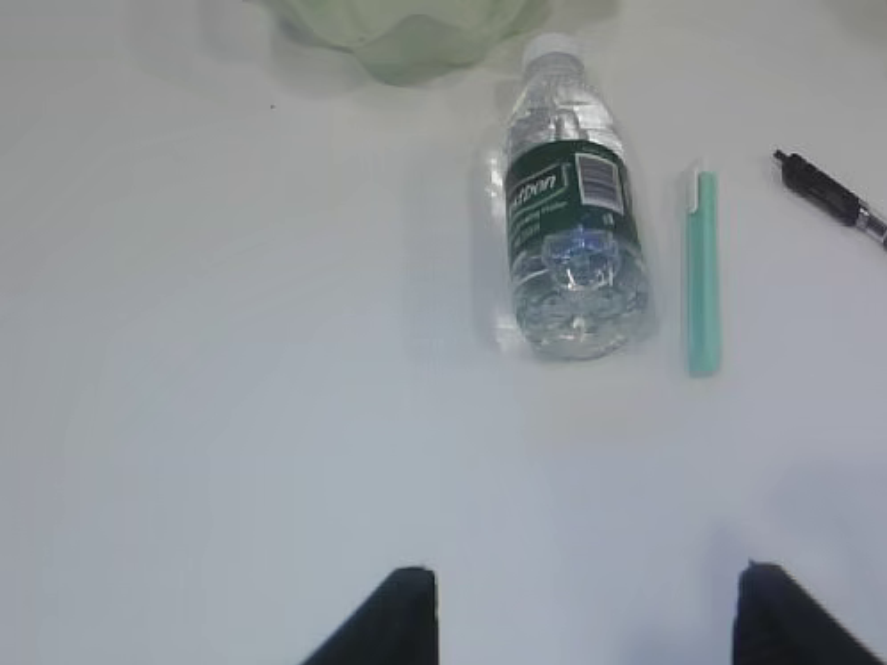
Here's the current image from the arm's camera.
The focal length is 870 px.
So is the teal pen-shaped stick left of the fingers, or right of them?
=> For the teal pen-shaped stick, it's right.
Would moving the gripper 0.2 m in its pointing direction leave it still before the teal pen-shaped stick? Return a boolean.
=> true
